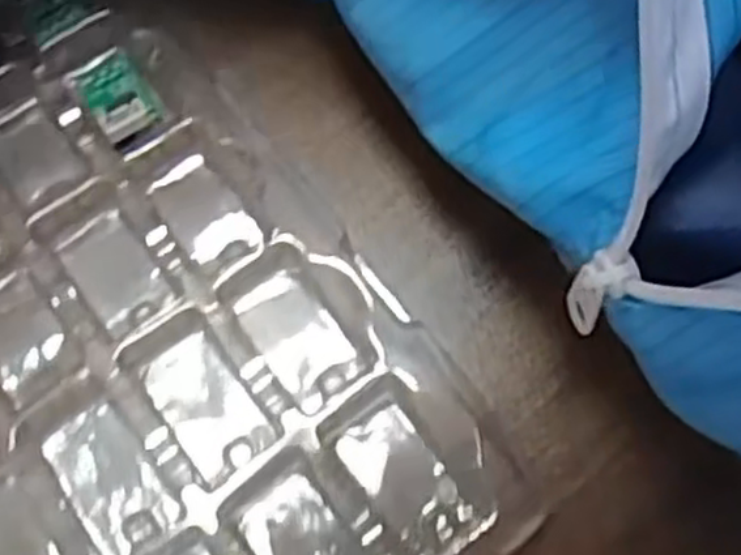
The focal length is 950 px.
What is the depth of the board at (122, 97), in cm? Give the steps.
Endpoints: (90, 60), (144, 132)
Physical span ~ 2.7 cm
Span in pixels = sqrt((144 - 90)**2 + (132 - 60)**2) = 90 px
Distance = focal length * physical span / span in pixels = 950 * 2.7 / 90 = 28.5 cm
